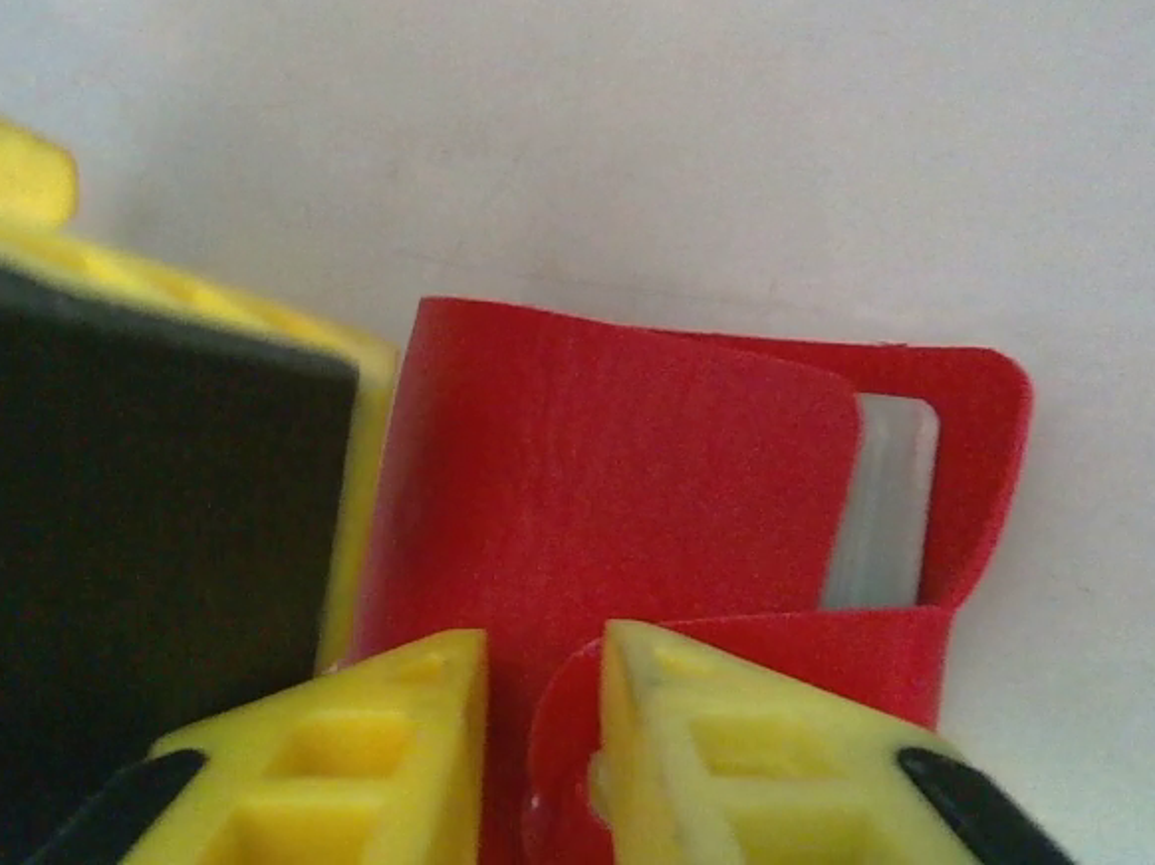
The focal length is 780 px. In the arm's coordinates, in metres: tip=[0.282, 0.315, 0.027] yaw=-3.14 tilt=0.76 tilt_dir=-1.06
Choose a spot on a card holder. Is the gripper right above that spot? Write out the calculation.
Card holder: at (604, 489)
Going straight down, the gripper lands at: (565, 662)
Error right in the picture ≈ 0.005 m
Error up in the picture ≈ 0.022 m
Picture right, in the arm's axes = (cos(yaw), sin(yaw)) = (cos(-3.14), sin(-3.14)) = (-1.000, -0.002)
Picture up, in the arm's axes = (-sin(yaw), cos(yaw)) = (0.002, -1.000)
Move = error right · picture right + error up · picture up = 0.005 · (-1.000, -0.002) + 0.022 · (0.002, -1.000) = (-0.005, -0.022) m
Goal = tip + move = (0.282, 0.315) + (-0.005, -0.022) = (0.277, 0.293) m
Length of the move = √((-0.005)² + (-0.022)²) = 0.023 m
Lined up (within 0.02 m)? 0.023 ≥ 0.02, so no
